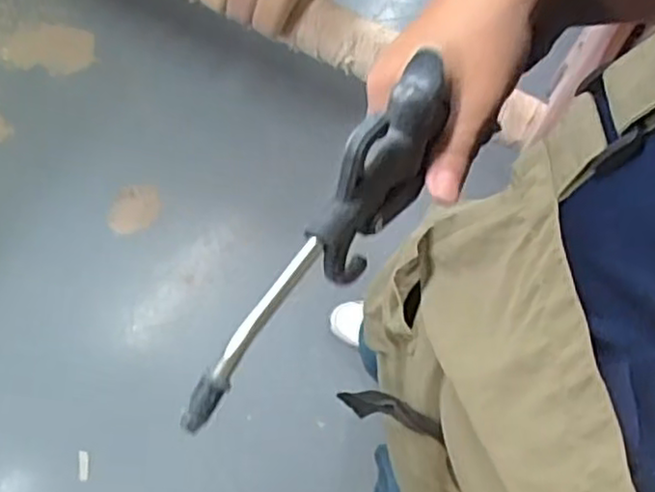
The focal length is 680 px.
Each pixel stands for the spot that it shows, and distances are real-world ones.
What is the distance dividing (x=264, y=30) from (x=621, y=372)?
99.2 centimetres

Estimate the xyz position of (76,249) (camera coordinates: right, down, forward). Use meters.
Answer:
(-0.487, 0.007, 1.323)

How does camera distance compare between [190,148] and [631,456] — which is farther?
[190,148]

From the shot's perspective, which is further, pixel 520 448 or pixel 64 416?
pixel 64 416

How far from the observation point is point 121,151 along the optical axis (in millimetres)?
1346

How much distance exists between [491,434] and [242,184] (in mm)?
1145

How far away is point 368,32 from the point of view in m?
1.032

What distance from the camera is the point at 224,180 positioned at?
4.416 ft

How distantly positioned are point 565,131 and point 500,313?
2.73 inches

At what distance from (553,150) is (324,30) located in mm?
864

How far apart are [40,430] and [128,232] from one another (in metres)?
0.397

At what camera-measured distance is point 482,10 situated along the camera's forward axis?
1.006 ft

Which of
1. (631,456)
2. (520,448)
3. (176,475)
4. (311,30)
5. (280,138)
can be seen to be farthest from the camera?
(280,138)

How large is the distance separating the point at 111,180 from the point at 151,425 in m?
0.476

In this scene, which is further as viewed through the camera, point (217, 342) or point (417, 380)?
point (217, 342)

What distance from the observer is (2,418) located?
4.180ft

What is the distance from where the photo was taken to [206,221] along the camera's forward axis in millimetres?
1313

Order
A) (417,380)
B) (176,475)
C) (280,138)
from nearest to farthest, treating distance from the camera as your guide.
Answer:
(417,380)
(176,475)
(280,138)

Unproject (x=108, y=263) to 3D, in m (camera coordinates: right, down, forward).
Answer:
(-0.421, 0.034, 1.310)

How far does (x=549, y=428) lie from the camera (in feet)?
0.716

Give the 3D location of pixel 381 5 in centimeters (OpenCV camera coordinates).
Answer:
(11.2, -50.0, 142.0)

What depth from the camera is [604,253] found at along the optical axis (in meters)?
0.215

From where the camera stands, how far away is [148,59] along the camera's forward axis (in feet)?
4.535
